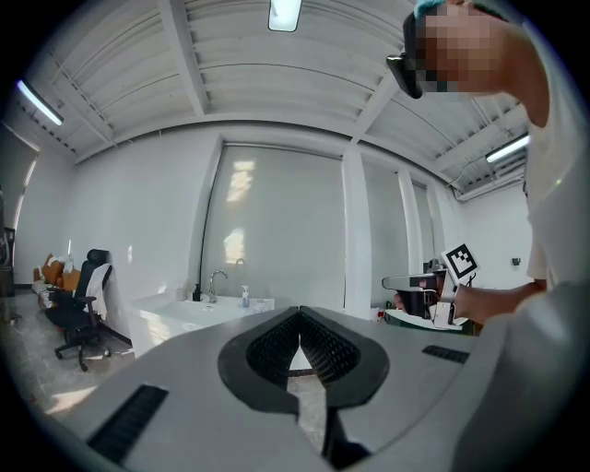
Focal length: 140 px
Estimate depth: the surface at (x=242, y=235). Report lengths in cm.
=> 133.4
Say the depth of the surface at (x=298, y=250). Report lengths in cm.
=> 139.8
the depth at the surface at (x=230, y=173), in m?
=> 1.407
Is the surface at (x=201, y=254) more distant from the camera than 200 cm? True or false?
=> False.
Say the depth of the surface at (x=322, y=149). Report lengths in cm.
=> 159.4
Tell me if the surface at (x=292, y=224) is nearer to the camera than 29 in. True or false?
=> False.
